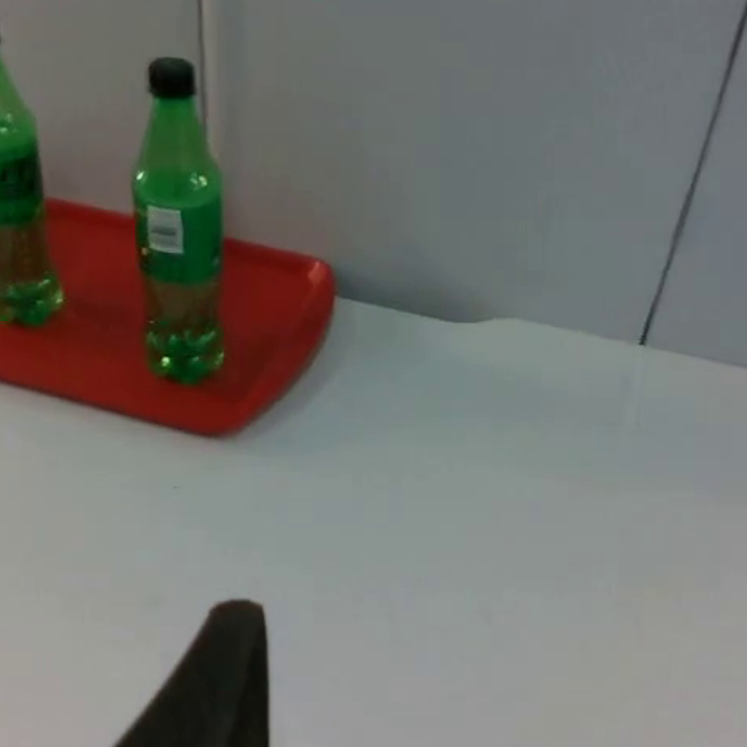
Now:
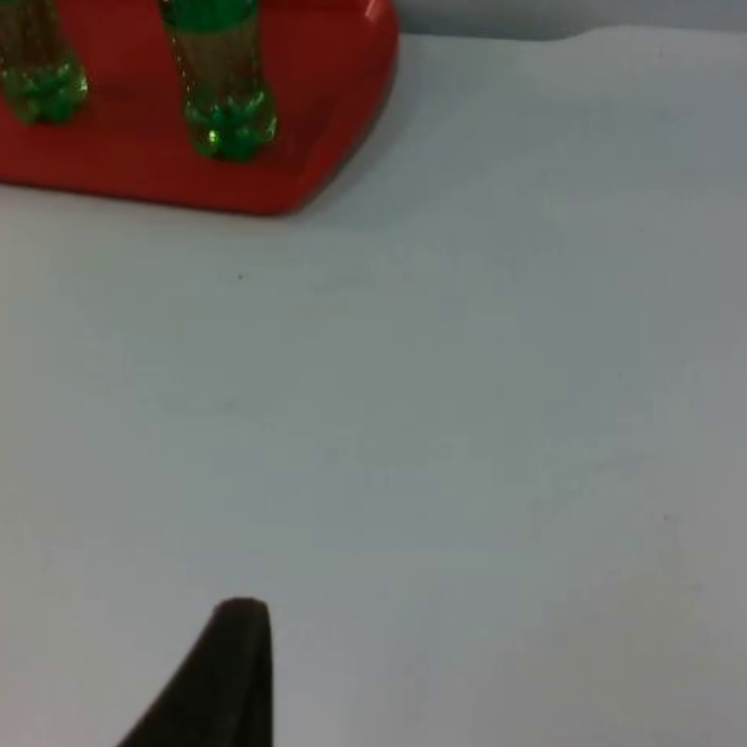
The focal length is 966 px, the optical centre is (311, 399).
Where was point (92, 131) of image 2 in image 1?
[61, 339]
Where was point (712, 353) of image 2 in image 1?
[563, 609]
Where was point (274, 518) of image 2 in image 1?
hidden
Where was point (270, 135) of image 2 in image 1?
[217, 366]
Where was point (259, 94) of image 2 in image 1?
[212, 331]
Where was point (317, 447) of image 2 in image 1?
hidden
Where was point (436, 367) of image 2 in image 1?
[334, 591]
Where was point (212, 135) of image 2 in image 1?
[165, 360]
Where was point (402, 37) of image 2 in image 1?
[338, 300]
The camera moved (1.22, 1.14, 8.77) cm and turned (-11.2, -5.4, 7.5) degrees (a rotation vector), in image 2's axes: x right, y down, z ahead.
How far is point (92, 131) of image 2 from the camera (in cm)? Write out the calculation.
Same point in image 1: (61, 339)
Lens distortion: small
Corrected for the turn = (61, 339) rotated by (11.2, 5.4, -7.5) degrees = (132, 176)
Disparity in y = 176 − 131 = 45 px
Pixels from centre = 176 − 399 = -223 px
Depth = (focal length × move down − pixels from centre × move ahead) ÷ disparity = (966 × 1.14 − (-223) × 8.77) ÷ 45 = (1101.24 − (-1955.71)) ÷ 45 = 3056.95 ÷ 45 = 67.9 cm
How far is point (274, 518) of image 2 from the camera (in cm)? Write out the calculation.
Same point in image 1: hidden, so can't triangulate
Depth ≈ 46.7 cm
